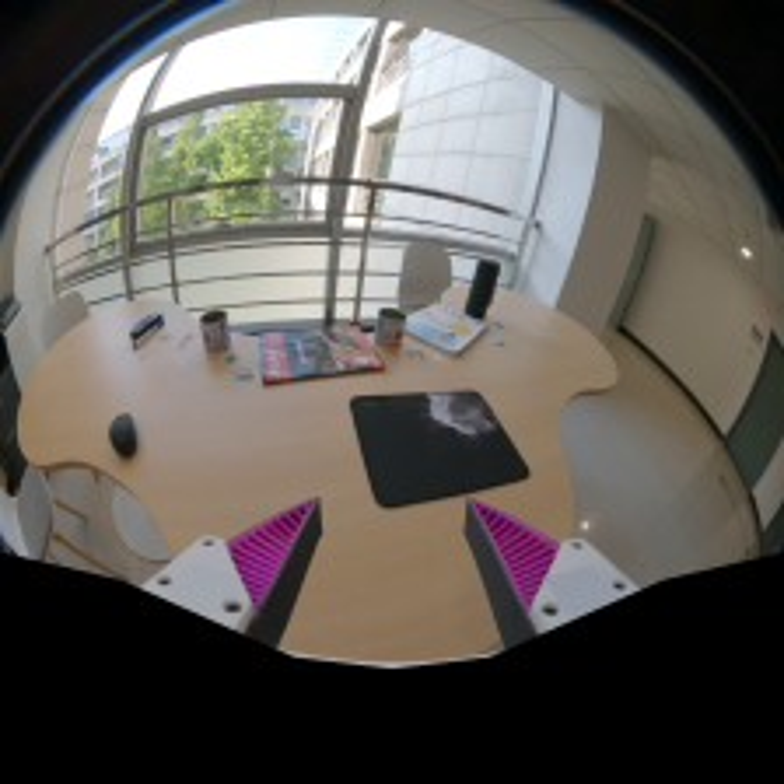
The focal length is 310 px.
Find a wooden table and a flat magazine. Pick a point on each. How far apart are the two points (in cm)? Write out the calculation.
Wooden table: at (246, 439), depth ≈ 47.7 cm
Flat magazine: at (316, 355), depth ≈ 69.2 cm
Offset in the image plane ≈ 18.0 cm
Depth offset = 69.2 - 47.7 = 21.5 cm
Straight-line distance = √(offset in the image plane² + depth offset²) = √(18.0² + 21.5²) = 28.0 cm
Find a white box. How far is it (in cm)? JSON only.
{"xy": [446, 330], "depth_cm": 88.7}
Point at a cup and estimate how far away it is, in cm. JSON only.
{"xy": [215, 334], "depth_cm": 61.6}
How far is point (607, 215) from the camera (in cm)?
160.5
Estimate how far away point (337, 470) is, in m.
0.465
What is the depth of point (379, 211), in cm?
173.3
